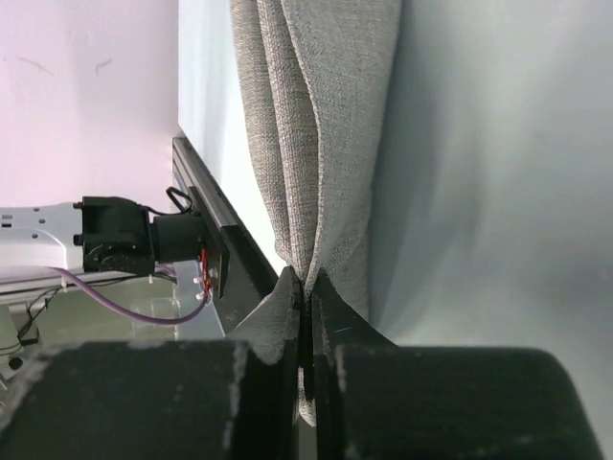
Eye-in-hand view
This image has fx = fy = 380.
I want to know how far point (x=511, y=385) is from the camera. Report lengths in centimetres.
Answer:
roughly 3.1 cm
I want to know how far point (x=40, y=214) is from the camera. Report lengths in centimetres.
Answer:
roughly 40.3 cm
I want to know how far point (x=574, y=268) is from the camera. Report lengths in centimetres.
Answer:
roughly 11.5 cm
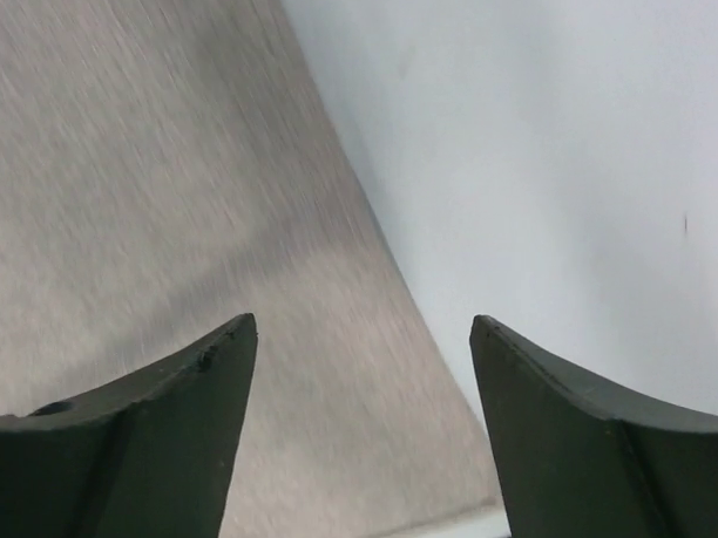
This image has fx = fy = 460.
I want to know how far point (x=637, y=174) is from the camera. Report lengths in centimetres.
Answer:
roughly 23.4 cm
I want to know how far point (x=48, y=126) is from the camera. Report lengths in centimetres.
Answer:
roughly 22.9 cm
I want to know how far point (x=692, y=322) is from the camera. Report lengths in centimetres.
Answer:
roughly 26.6 cm
